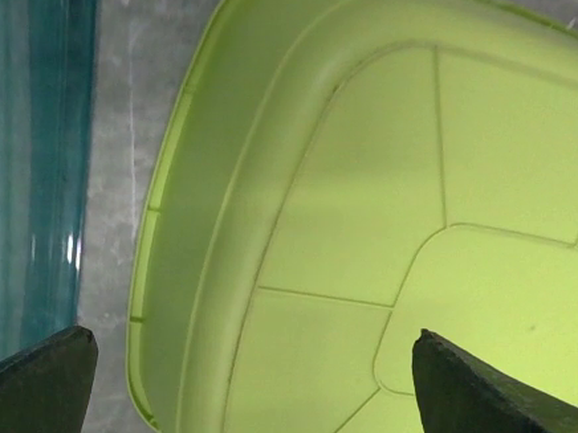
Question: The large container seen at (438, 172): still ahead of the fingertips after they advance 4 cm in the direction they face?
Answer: yes

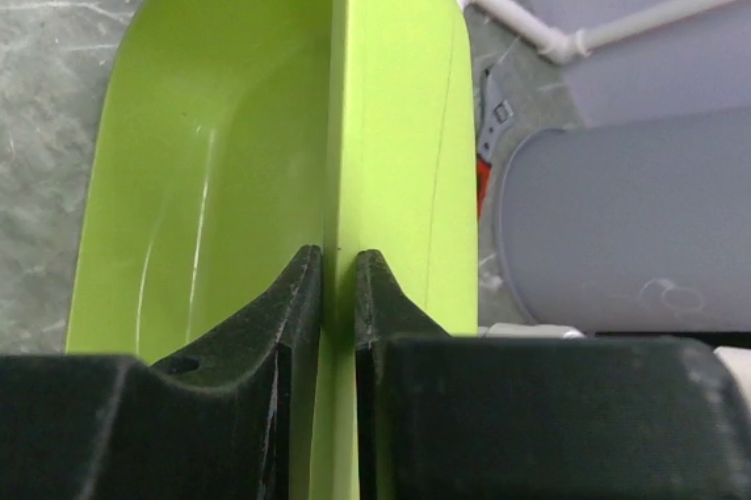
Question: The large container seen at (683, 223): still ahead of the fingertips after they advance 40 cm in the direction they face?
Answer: no

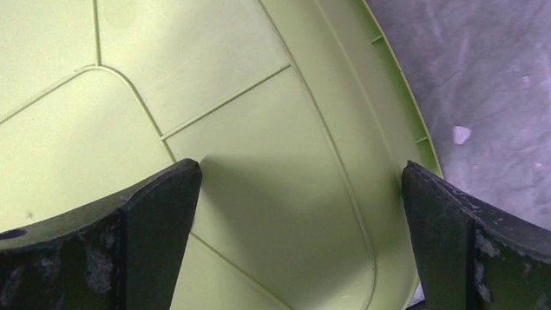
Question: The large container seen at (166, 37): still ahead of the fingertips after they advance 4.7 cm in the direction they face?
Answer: no

